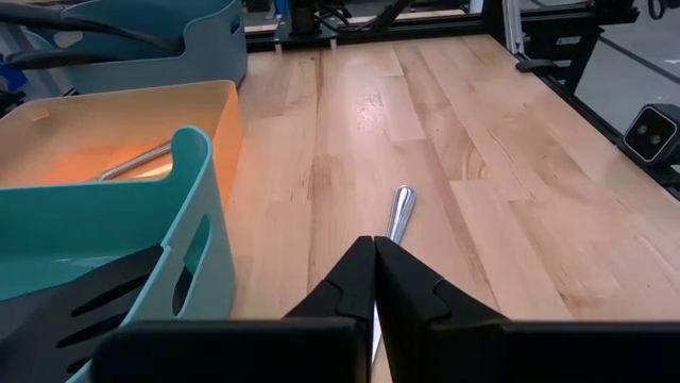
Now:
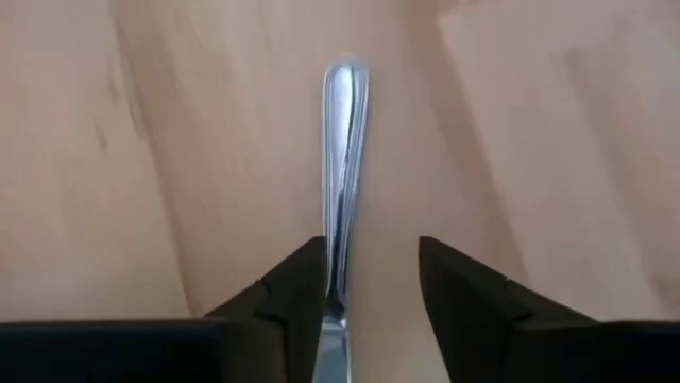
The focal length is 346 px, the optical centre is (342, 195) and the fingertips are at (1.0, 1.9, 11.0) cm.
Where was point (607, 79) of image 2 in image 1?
[529, 216]
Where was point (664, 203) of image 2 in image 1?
[562, 265]
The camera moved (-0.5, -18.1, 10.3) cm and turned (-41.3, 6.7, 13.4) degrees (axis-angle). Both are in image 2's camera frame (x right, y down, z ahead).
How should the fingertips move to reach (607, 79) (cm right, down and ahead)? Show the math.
Match in image 1: (529, 216)
Lens distortion: small
With the camera's turn undone = (529, 216) rotated by (41.3, -6.7, -13.4) degrees = (492, -121)
Shift in y = -121 - 79 = -200 px
Pixels from centre = -121 - 195 = -316 px
Depth = (focal length * move down - pixels from centre * move ahead) / shift = (346 * (-18.1) - (-316) * 10.3) / (-200) = (-6262.6 - (-3254.8)) / (-200) = -3007.8 / (-200) = 15.0 cm
Right of the camera: about 11.6 cm
Down from the camera: about -5.2 cm
Offset = (right, down, depth) - fingertips = (11.6, -5.2, 15.0) - (1.0, 1.9, 11.0) = (10.6, -7.1, 4.0) cm
Between the fingers? no
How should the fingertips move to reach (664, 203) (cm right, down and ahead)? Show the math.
Match in image 1: (562, 265)
Lens distortion: small
With the camera's turn undone = (562, 265) rotated by (41.3, -6.7, -13.4) degrees = (521, -57)
Shift in y = -57 - 203 = -260 px
Pixels from centre = -57 - 195 = -252 px
Depth = (focal length * move down - pixels from centre * move ahead) / shift = (346 * (-18.1) - (-252) * 10.3) / (-260) = (-6262.6 - (-2595.6)) / (-260) = -3667 / (-260) = 14.1 cm
Right of the camera: about 13.3 cm
Down from the camera: about 0.3 cm
Offset = (right, down, depth) - fingertips = (13.3, 0.3, 14.1) - (1.0, 1.9, 11.0) = (12.3, -1.6, 3.1) cm
Between the fingers? no
